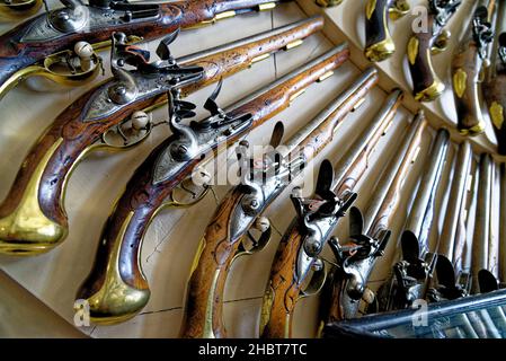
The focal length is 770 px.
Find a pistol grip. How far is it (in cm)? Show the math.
Position in the image: (117, 271)
Opposite edges: (107, 324), (129, 209)
Size in pixels = sqrt((129 - 107)**2 + (324 - 209)**2) = 117 px
True size ~ 13.7 cm
Depth = focal length * true size / size in pixels = 770 * 13.7 / 117 = 90.2 cm
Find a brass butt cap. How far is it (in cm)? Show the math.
Position in the image: (380, 51)
Opposite edges: (365, 56), (394, 45)
Size in pixels = sqrt((394 - 365)**2 + (56 - 45)**2) = 31 px
True size ~ 5.3 cm
Depth = focal length * true size / size in pixels = 770 * 5.3 / 31 = 131.6 cm
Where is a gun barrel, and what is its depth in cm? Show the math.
Position in the image: (428, 192)
Opposite edges: (422, 256), (443, 130)
Size in pixels = sqrt((443 - 422)**2 + (256 - 130)**2) = 128 px
True size ~ 22.6 cm
Depth = focal length * true size / size in pixels = 770 * 22.6 / 128 = 136.0 cm
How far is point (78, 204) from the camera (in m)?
0.987
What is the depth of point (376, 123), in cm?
133.4
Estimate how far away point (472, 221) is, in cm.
147.6
